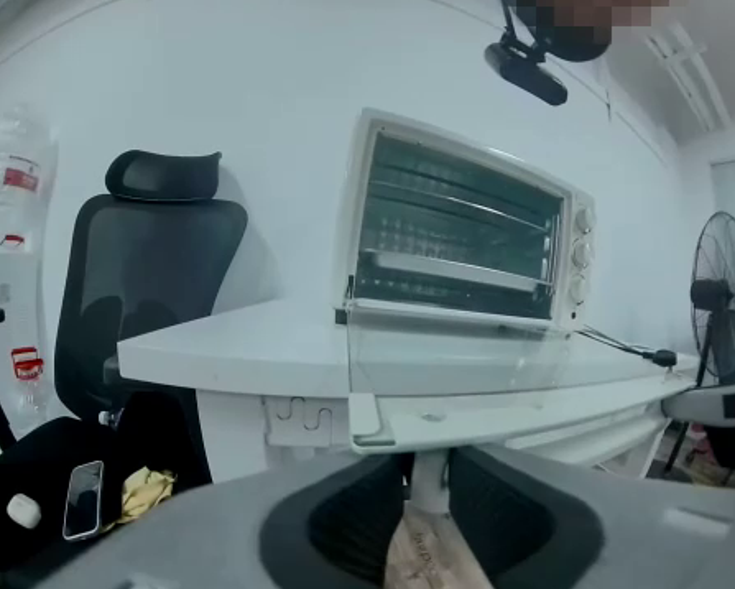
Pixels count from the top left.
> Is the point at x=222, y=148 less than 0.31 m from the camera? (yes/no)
No
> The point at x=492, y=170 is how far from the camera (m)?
0.315 m
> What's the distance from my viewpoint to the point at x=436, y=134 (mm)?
290 mm
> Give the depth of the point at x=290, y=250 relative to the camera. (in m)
0.729 m
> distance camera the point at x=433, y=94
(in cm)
76.6 cm
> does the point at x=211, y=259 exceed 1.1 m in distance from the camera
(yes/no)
No
